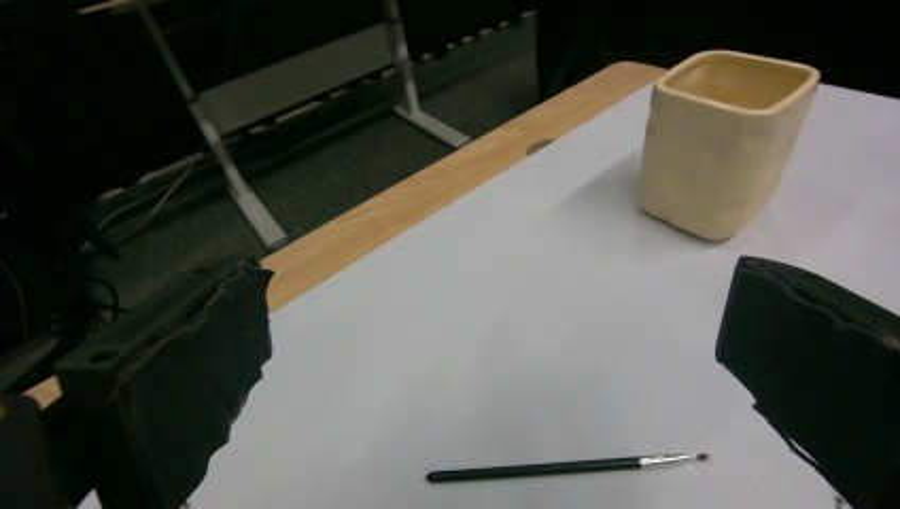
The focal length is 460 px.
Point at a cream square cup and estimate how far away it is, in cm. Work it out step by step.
Position in the image: (722, 172)
Endpoints: (687, 230), (746, 53)
Size in the image = sqrt((746 - 687)^2 + (230 - 53)^2) = 187 px
Actual size: about 13.3 cm
Distance = focal length * actual size / size in the image = 460 * 13.3 / 187 = 32.7 cm
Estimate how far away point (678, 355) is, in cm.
28.9
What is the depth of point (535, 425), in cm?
27.0
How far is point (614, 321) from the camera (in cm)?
31.4
